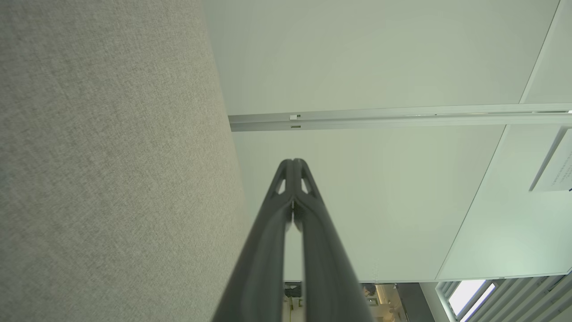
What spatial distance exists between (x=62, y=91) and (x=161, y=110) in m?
0.092

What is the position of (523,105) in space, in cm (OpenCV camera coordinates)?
(77.1, -15.0, 68.2)

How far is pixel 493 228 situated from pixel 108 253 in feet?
4.496

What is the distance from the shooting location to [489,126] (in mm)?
726

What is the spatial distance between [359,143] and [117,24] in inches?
29.20

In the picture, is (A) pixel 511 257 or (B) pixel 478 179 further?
(A) pixel 511 257

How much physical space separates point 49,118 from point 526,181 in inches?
51.81

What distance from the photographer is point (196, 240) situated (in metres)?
0.276

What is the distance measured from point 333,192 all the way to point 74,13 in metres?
0.892

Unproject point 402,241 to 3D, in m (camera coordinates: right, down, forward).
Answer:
(0.556, 0.440, 1.048)

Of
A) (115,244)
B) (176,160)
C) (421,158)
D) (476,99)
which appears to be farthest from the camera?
(421,158)

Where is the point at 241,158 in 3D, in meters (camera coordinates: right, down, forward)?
(-0.180, 0.026, 0.857)

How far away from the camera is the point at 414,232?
1011 mm

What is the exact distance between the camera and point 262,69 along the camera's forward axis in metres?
0.670

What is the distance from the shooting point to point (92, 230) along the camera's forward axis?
142 mm

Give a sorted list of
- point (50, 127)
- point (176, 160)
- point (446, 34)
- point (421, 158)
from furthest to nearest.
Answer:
point (421, 158)
point (446, 34)
point (176, 160)
point (50, 127)

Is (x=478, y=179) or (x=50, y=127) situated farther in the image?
(x=478, y=179)

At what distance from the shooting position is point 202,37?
1.050 ft

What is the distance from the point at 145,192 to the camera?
19.1 centimetres

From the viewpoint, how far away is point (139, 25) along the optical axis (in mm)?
187

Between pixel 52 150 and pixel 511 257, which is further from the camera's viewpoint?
pixel 511 257

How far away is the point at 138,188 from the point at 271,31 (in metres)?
0.575

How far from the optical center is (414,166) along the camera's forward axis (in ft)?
2.712
